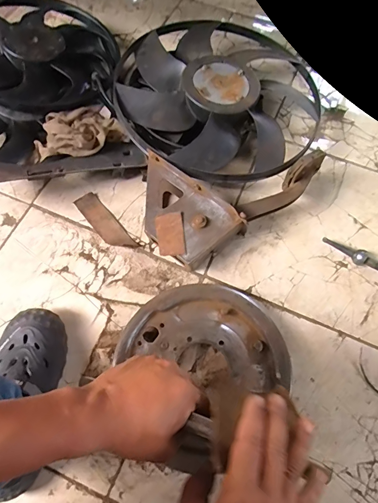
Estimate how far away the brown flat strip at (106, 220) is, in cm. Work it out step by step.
Edge pixels: (86, 193), (132, 247)
Physical span: about 15.1 cm
Span in the image = sqrt((132 - 86)^2 + (247 - 193)^2) = 71 px
Focal length: about 350 px
Distance = focal length * physical span / span in the image = 350 * 15.1 / 71 = 74.4 cm
